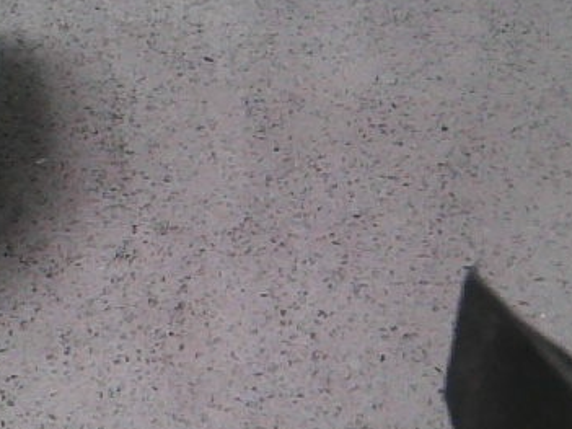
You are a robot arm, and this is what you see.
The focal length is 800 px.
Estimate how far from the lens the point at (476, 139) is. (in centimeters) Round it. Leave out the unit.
39
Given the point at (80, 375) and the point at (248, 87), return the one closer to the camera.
point at (80, 375)
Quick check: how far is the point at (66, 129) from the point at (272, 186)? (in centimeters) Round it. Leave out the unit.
11
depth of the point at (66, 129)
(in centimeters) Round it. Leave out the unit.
38
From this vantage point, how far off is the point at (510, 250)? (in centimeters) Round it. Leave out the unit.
35
